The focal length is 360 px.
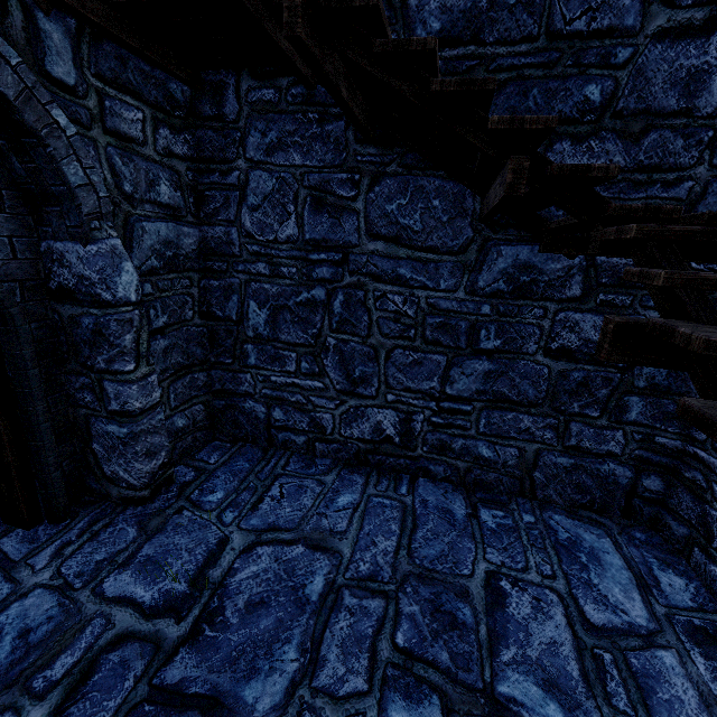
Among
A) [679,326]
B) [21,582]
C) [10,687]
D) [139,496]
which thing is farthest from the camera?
[139,496]

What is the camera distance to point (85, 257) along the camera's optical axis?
322 cm

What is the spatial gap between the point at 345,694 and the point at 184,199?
4970mm

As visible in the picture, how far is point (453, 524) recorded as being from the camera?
13.4ft

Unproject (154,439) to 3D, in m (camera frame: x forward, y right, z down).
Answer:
(4.01, -2.29, 0.91)

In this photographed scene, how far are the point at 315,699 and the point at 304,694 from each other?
9cm

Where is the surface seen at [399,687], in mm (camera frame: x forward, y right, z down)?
(2535, 289, 2325)

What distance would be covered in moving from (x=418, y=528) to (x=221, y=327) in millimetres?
3557

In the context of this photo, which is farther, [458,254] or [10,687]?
[458,254]

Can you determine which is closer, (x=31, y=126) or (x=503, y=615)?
(x=31, y=126)

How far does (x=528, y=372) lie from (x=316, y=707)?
3577 millimetres

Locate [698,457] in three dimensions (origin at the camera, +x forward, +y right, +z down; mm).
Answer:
(3715, 3523, 1027)

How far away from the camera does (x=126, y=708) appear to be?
233cm

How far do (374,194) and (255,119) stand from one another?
162cm

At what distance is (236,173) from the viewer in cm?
431

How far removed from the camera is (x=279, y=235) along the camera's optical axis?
440 cm

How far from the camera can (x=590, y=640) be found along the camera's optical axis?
293cm

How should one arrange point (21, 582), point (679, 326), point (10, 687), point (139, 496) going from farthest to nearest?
point (139, 496), point (21, 582), point (10, 687), point (679, 326)

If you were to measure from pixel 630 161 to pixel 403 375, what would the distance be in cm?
309

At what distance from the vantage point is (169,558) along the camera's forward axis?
3.42 m

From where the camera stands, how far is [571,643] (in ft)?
9.50

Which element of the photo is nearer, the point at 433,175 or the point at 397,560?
the point at 397,560

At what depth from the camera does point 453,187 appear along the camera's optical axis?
380cm
